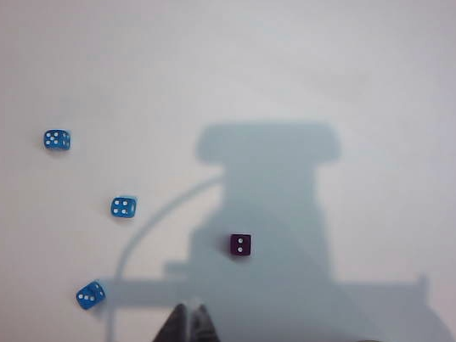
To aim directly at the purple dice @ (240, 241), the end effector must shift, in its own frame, down.
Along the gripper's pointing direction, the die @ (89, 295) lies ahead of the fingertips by 3.2 inches.
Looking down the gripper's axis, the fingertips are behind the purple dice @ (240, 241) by 3.9 inches.
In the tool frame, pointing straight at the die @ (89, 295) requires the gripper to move down.
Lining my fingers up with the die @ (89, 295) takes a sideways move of 2.8 inches left.
